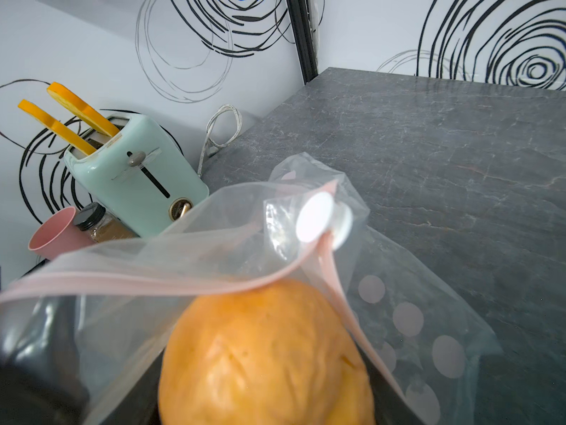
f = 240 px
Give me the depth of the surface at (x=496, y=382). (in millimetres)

190 millimetres, roughly.

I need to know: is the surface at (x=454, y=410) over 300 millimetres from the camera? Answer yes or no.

No

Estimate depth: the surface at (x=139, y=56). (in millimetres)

It's 422 millimetres away.

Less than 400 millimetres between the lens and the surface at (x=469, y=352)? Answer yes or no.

Yes

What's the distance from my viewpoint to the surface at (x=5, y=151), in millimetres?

Its depth is about 362 millimetres.

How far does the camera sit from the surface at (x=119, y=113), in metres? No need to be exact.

0.44 metres, roughly.

